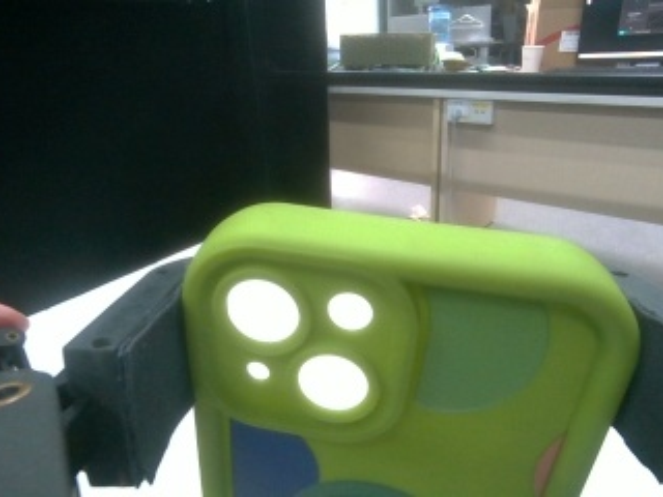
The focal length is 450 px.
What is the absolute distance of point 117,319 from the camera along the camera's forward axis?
73 millimetres

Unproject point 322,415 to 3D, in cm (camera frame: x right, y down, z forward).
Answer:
(-0.2, 3.1, 8.4)

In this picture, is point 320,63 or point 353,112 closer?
point 320,63

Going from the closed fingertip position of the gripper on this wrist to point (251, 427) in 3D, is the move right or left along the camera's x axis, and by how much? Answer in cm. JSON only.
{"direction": "left", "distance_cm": 2.8}

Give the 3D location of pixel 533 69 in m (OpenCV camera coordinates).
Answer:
(0.708, -0.628, 1.552)

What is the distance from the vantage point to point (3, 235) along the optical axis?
1.056 m

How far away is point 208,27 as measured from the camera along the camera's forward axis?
140.0 cm

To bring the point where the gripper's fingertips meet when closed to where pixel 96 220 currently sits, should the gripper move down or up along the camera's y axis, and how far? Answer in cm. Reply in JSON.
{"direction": "up", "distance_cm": 8.2}

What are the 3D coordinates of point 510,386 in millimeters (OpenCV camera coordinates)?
(32, 24, 78)

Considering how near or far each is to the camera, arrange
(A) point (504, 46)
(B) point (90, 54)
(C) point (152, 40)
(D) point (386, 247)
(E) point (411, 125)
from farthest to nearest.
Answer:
(A) point (504, 46)
(E) point (411, 125)
(C) point (152, 40)
(B) point (90, 54)
(D) point (386, 247)

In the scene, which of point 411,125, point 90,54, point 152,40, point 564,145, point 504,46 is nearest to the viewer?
point 90,54

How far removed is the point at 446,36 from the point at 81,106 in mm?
4426

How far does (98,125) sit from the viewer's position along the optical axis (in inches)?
46.83

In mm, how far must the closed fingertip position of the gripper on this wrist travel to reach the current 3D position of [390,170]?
1844

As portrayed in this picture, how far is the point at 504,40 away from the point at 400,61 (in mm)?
3268

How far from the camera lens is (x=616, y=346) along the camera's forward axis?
0.236 ft

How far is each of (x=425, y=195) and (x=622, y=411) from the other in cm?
263.0

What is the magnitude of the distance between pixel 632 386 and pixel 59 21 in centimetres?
134.4

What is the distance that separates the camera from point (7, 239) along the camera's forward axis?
1.066 metres

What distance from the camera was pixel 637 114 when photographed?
50.73 inches

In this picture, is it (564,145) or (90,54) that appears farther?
(564,145)

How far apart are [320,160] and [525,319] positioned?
1445 mm

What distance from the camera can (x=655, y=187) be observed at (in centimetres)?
133.4

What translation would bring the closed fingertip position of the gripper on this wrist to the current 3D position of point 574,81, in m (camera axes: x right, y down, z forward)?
(0.519, -0.371, 0.850)

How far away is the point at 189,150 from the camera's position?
4.735 ft

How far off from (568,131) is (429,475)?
1.584 metres
